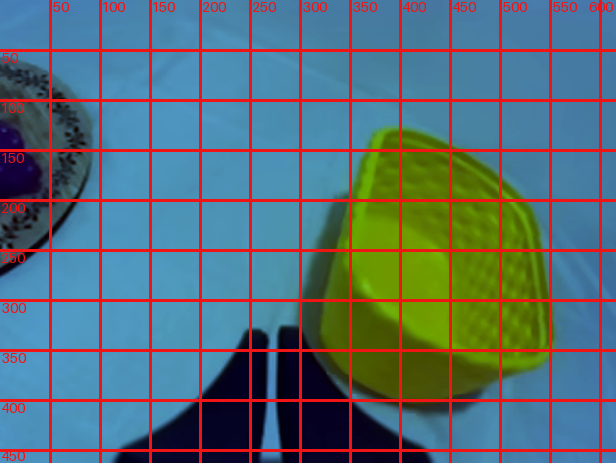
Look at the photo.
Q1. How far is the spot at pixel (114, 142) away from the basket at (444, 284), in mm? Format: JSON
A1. {"value_mm": 347}

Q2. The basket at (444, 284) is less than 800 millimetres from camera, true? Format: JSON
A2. {"value": true}

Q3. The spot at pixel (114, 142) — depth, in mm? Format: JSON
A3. {"value_mm": 416}

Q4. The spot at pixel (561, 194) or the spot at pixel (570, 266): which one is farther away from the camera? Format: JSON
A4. {"value": "spot at pixel (561, 194)"}

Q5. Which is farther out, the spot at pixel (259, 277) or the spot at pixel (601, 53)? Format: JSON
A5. {"value": "spot at pixel (601, 53)"}

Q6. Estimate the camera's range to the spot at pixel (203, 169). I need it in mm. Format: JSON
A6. {"value_mm": 435}

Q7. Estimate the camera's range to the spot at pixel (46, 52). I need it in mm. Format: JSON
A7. {"value_mm": 459}

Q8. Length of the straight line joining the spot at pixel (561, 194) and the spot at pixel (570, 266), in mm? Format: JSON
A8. {"value_mm": 141}

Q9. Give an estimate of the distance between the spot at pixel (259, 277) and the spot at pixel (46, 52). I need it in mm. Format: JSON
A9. {"value_mm": 363}

